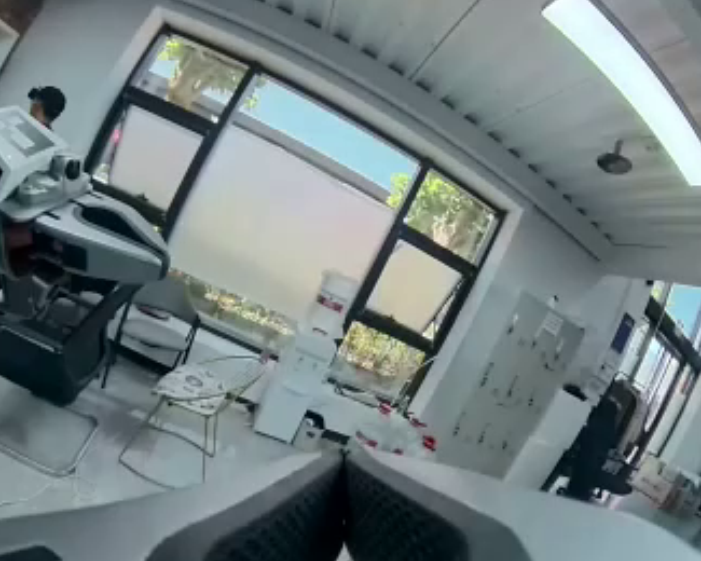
The estimated depth of the spot at pixel (296, 337) from the camera is 8 feet.
The distance from the camera to the spot at pixel (238, 1) exceeds that to the spot at pixel (106, 499) by 4 feet.
The straight-line distance between the spot at pixel (106, 499) and the spot at pixel (296, 337) is 5 feet.
As the crow flies, the spot at pixel (167, 413) to the spot at pixel (238, 1) is 11 feet.
Measured from the camera, the spot at pixel (167, 413) is 7 feet away.
